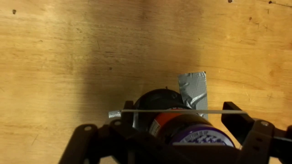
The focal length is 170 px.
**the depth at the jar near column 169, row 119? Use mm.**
~181 millimetres

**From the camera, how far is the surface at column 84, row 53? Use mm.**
~245 millimetres

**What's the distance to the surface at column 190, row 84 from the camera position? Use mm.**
~280 millimetres

